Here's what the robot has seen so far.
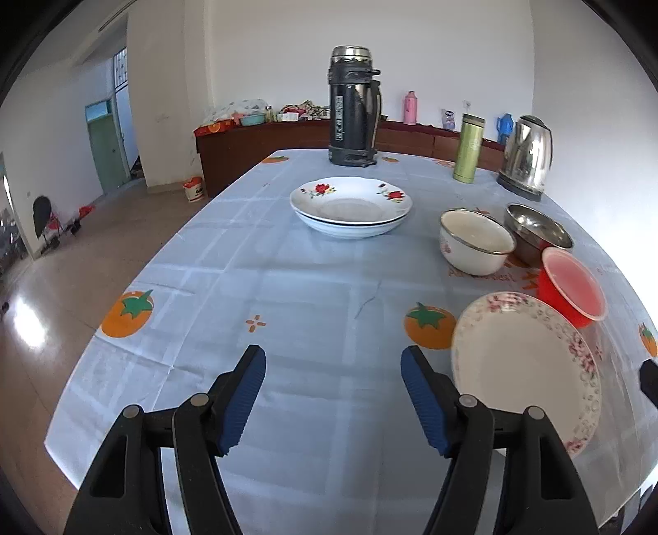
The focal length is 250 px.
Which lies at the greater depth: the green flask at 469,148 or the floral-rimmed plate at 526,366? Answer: The green flask.
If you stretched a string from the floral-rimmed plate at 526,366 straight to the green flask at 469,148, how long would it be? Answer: Roughly 22.1 inches.
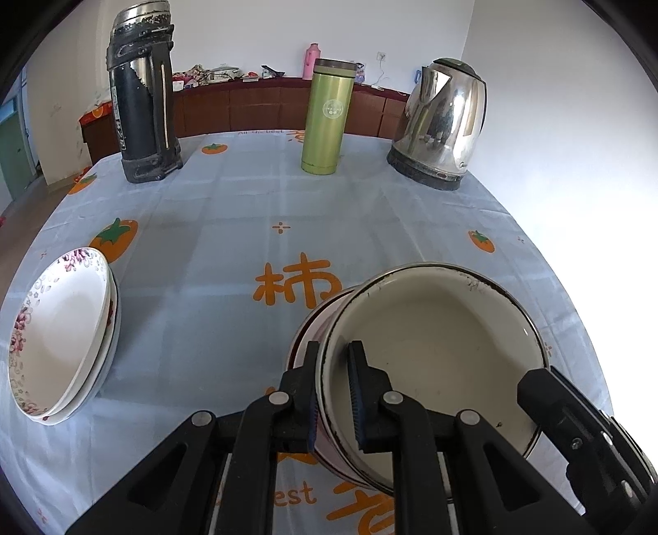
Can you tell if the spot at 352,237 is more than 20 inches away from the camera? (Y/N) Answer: N.
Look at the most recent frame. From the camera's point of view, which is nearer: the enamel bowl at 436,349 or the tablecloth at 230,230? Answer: The enamel bowl.
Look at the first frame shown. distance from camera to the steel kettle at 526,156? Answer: Roughly 19.3 inches.
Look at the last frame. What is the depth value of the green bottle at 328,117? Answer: Roughly 11.9 inches.
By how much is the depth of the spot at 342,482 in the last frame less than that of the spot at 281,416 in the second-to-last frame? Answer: 1.2 inches.
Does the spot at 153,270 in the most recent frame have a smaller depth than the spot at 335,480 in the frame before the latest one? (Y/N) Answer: N.
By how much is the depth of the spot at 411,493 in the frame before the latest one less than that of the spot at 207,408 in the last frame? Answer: 1.4 inches.
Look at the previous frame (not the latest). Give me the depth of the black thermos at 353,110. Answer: Roughly 20.1 inches.
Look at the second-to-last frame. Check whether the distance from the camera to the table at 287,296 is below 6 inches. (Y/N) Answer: N.
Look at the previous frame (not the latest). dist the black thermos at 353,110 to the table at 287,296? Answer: Roughly 20.1 inches.
